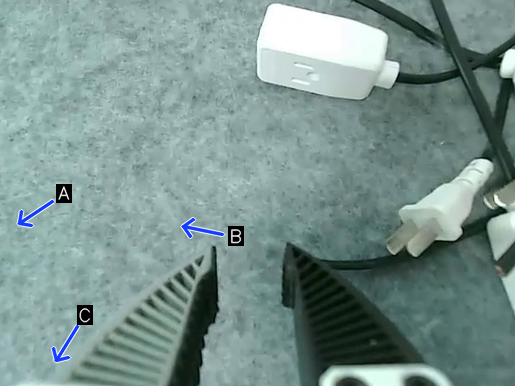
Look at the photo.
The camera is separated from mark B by 16 centimetres.
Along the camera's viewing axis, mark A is 16 centimetres out.
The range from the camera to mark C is 15 centimetres.
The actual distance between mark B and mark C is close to 6 centimetres.
